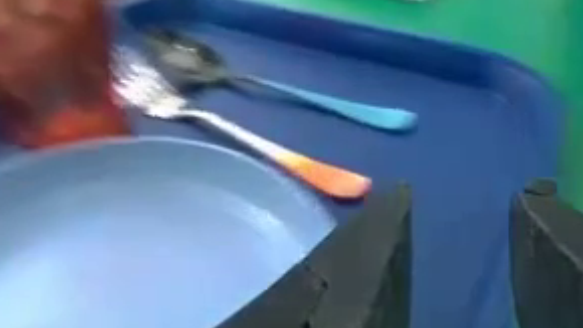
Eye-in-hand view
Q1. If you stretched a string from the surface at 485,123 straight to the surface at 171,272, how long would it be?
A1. Roughly 22.2 centimetres.

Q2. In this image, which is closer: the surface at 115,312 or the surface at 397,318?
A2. The surface at 397,318.

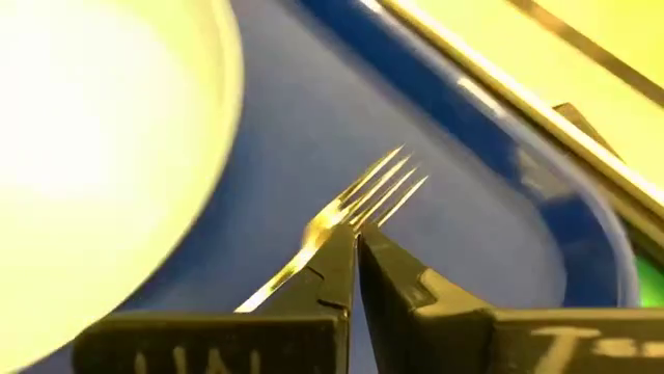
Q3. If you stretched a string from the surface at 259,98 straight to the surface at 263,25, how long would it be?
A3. Roughly 4.9 centimetres.

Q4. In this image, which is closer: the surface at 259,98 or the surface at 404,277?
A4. The surface at 404,277.

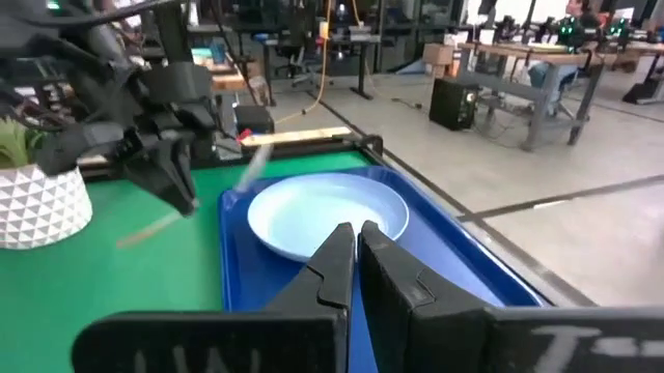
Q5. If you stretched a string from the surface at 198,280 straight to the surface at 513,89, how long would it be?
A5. Roughly 338.5 centimetres.

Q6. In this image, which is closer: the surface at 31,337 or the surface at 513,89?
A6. The surface at 31,337.

